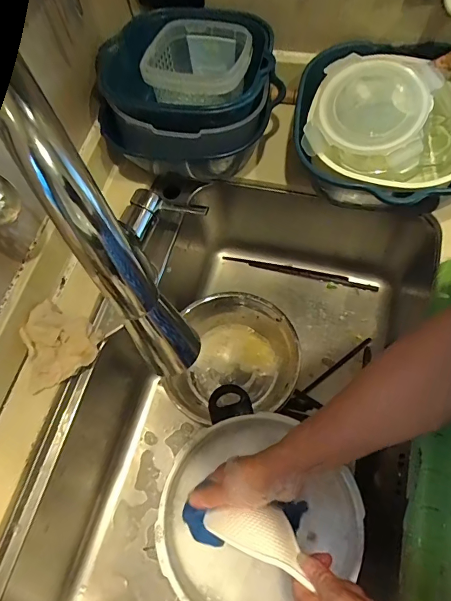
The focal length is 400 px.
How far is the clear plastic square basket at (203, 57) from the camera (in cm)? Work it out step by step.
Edges: (140, 62), (250, 62)
Actual span ≈ 14.7 cm
Span in the image = 250 − 140 = 110 px
Depth = focal length × actual span ÷ span in the image = 400 × 14.7 ÷ 110 = 53.5 cm
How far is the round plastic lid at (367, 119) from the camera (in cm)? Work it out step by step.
Edges: (304, 127), (450, 126)
Actual span ≈ 17.9 cm
Span in the image = √((450 − 304)² + (127 − 126)²) = 146 px
Depth = focal length × actual span ÷ span in the image = 400 × 17.9 ÷ 146 = 49.0 cm
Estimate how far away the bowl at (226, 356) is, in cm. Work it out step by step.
Edges: (161, 379), (297, 379)
Actual span ≈ 21.9 cm
Span in the image = 297 − 161 = 136 px
Depth = focal length × actual span ÷ span in the image = 400 × 21.9 ÷ 136 = 64.4 cm
